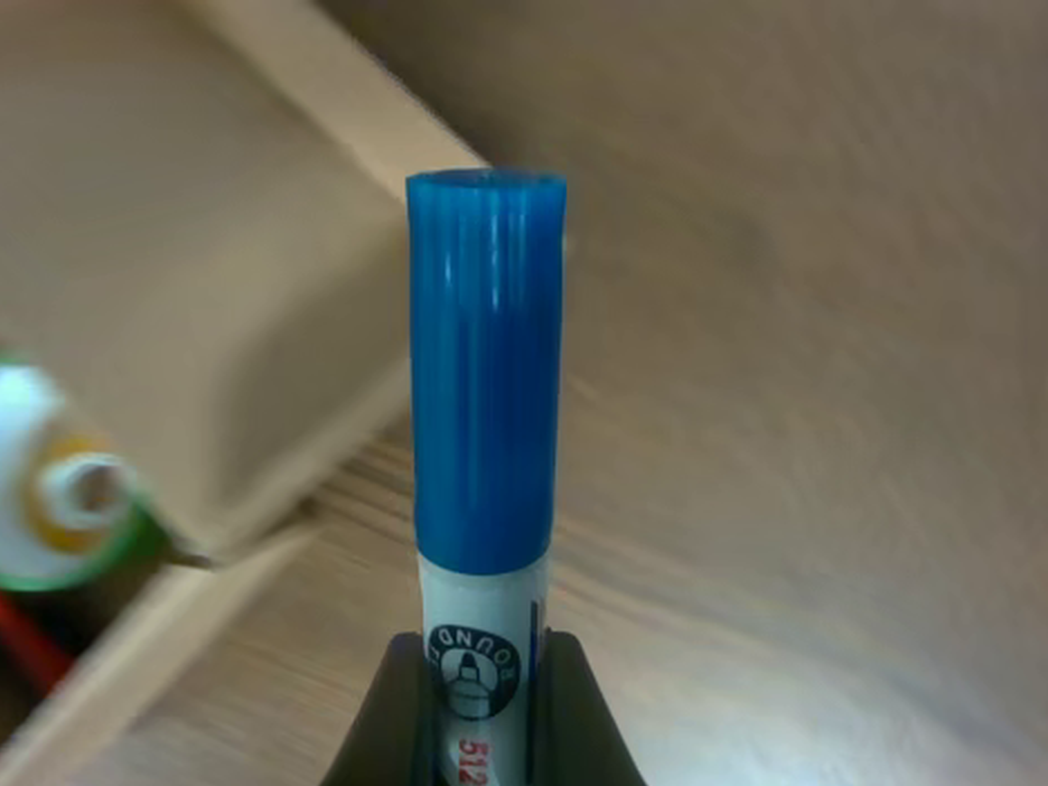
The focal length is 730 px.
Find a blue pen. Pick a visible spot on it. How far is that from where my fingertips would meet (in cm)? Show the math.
Where the fingertips would meet: at (486, 667), depth ≈ 9.5 cm
Blue pen: at (487, 213), depth ≈ 6.7 cm
Forward = object depth - fingertip depth = 6.7 - 9.5 = -2.8 cm
Right of the fingertips ≈ 0.0 cm
Down from the fingertips ≈ -5.2 cm
Distance = √(forward² + right² + down²) = √((-2.8)² + 0.0² + (-5.2)²) = 5.9 cm
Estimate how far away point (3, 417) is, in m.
0.285
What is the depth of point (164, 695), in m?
0.310
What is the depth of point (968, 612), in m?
0.277
